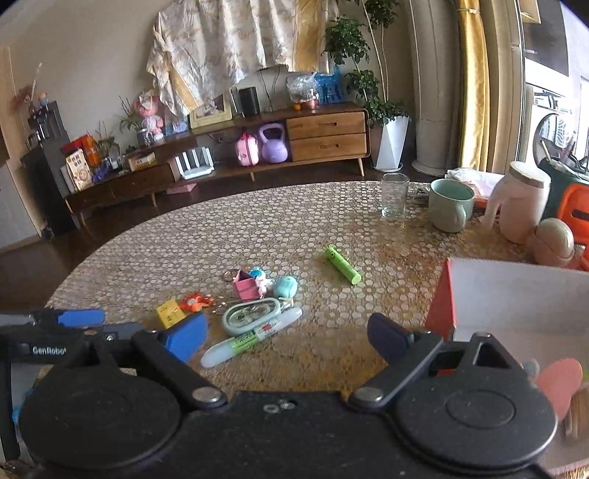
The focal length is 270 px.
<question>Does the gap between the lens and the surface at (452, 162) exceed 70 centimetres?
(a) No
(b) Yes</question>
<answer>b</answer>
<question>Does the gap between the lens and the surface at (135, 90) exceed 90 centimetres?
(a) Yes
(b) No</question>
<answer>a</answer>
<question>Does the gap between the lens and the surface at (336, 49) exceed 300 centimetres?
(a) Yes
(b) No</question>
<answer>b</answer>
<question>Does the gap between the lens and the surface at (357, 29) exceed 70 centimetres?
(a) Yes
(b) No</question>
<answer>a</answer>
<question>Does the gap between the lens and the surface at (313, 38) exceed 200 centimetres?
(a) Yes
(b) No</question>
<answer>b</answer>
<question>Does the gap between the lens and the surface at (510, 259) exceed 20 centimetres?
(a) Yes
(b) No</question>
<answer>a</answer>
